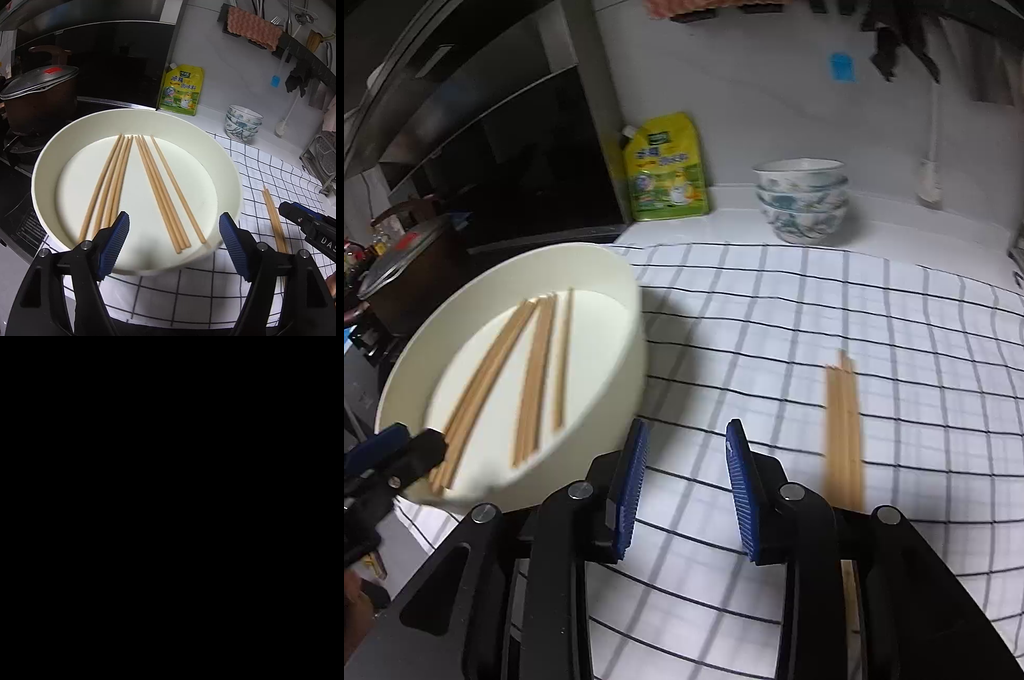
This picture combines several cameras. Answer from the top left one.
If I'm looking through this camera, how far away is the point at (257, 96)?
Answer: Close to 465 millimetres.
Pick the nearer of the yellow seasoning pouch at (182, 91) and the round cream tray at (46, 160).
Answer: The nearer one is the round cream tray.
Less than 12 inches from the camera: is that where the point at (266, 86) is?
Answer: no
